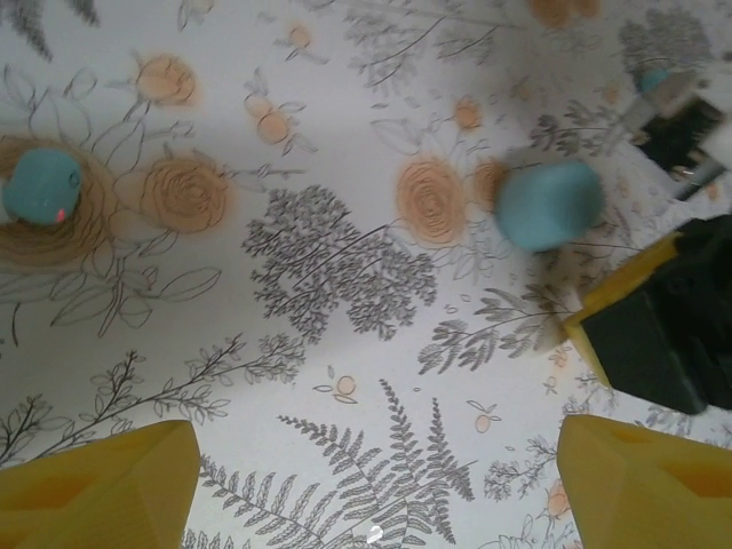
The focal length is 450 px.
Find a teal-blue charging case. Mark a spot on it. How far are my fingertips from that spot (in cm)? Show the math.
Where the fingertips would meet: pixel (378, 438), depth ≈ 9.4 cm
Teal-blue charging case: pixel (549, 203), depth ≈ 20.5 cm
Ahead = object depth - fingertip depth = 20.5 - 9.4 = 11.1 cm
Right of the fingertips ≈ 8.1 cm
Down from the fingertips ≈ -6.8 cm
Straight-line distance = √(ahead² + right² + down²) = √(11.1² + 8.1² + (-6.8)²) = 15.3 cm
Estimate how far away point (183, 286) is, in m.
0.147
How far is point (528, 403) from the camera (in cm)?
22.1
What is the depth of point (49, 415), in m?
0.125
